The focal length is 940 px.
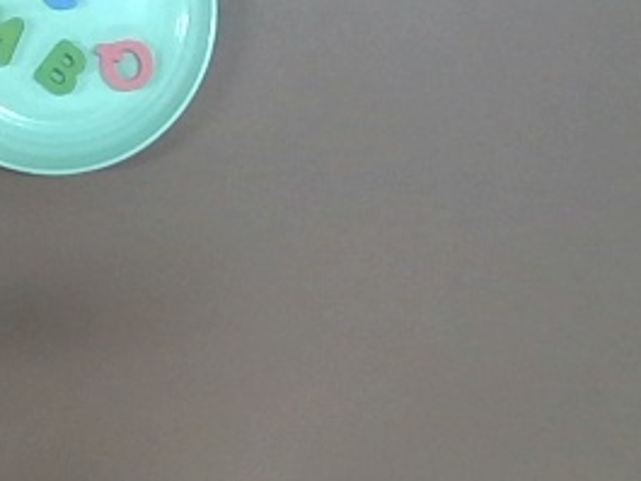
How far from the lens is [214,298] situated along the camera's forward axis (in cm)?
62.2

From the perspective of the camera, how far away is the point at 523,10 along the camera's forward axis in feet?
2.007

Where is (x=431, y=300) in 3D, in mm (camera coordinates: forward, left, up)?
(648, -71, -40)

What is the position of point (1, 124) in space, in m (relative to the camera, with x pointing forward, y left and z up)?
(0.560, 0.199, 0.072)

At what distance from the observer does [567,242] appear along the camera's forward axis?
0.654m

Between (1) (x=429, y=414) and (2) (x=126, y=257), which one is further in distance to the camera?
(1) (x=429, y=414)

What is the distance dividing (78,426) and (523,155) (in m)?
0.346

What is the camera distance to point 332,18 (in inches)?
23.31

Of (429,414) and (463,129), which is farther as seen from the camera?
(429,414)

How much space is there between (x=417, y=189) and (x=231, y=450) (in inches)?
8.57

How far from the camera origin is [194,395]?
2.087 feet

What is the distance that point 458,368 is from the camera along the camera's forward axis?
663mm

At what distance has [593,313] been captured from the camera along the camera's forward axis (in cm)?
67.0

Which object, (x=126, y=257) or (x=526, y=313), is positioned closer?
(x=126, y=257)

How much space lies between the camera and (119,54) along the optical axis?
56.9cm

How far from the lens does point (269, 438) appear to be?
0.653 m

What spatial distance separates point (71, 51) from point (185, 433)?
0.269m

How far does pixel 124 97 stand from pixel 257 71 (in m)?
0.086

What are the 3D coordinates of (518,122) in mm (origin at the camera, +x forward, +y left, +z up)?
(629, -125, 77)

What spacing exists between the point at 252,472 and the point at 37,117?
28.5cm

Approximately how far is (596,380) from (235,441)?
249 millimetres
